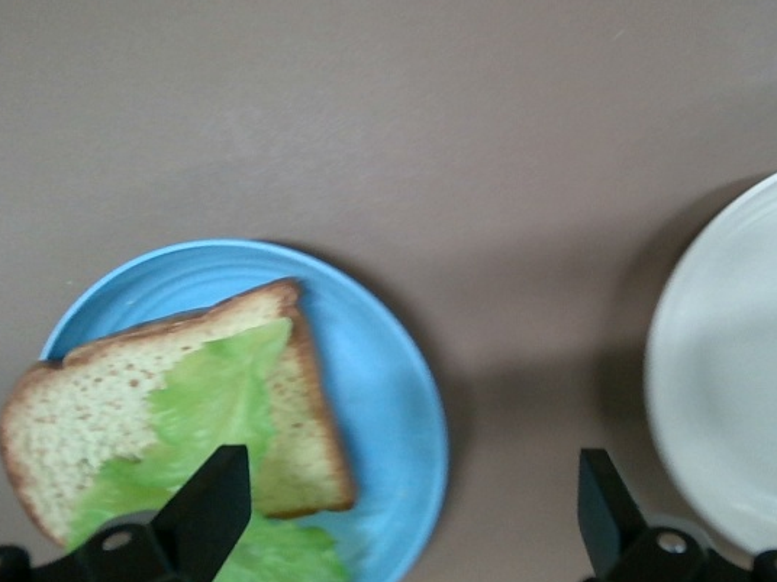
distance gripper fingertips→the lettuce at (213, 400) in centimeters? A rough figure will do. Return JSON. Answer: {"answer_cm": 13}
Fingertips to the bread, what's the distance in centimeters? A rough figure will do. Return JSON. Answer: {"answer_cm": 18}
